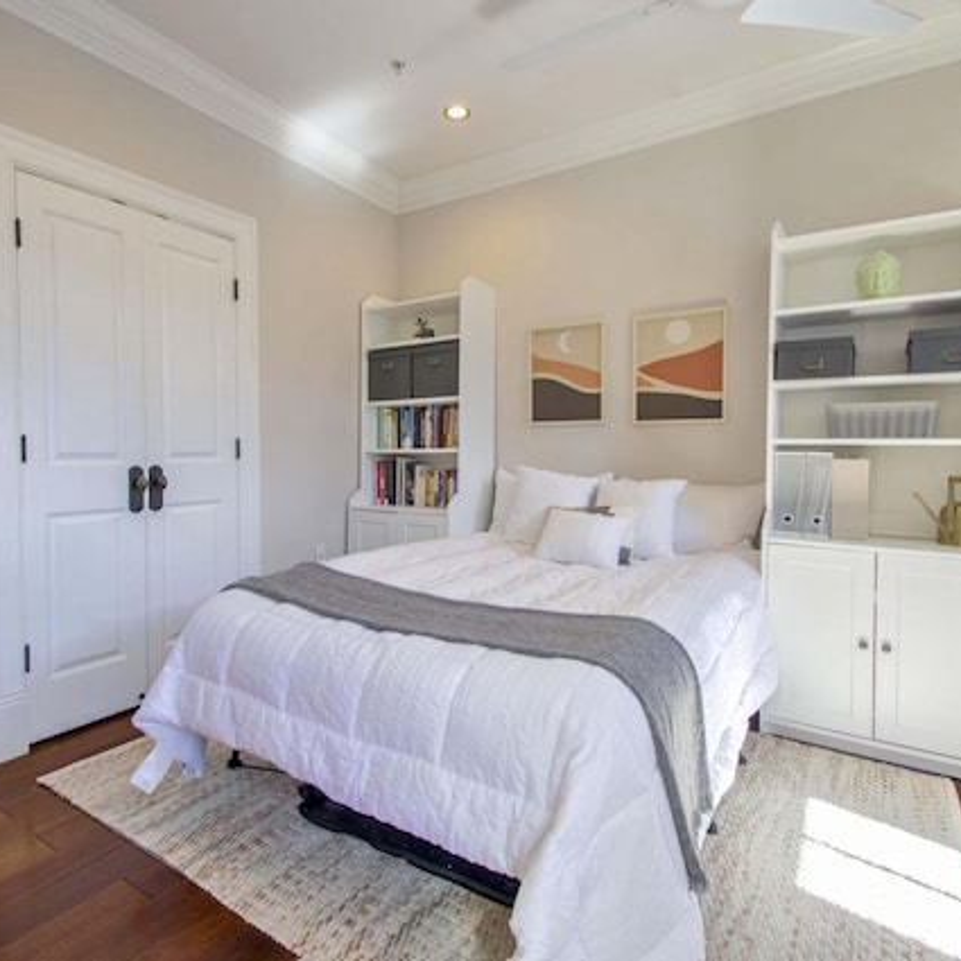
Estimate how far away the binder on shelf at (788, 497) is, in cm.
263.3
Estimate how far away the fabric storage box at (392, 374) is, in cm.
379.9
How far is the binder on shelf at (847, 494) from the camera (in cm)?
250.2
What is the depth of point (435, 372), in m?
3.584
